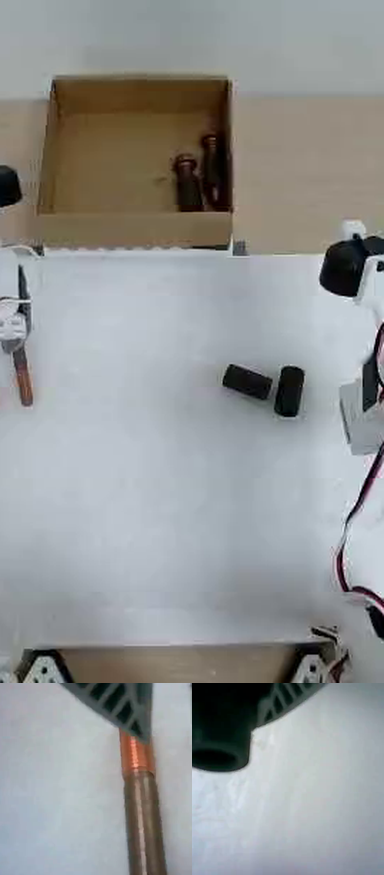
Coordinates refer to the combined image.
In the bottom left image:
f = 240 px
Looking through the camera, the surface at <2, 692> is about 14 centimeters away.
The surface at <34, 685> lies at roughly 13 centimeters from the camera.
The camera is separated from the surface at <1, 720> by 15 centimeters.
The range from the camera to the surface at <33, 796> is 17 centimeters.
The surface at <67, 710> has a depth from the camera of 14 centimeters.
In camera coordinates, the surface at <111, 738> has a depth of 15 centimeters.
Relative to the camera, the surface at <102, 735> sits at a depth of 15 centimeters.
In the real scene, the surface at <2, 692> and the surface at <102, 735> are separated by 6 centimeters, point to point.
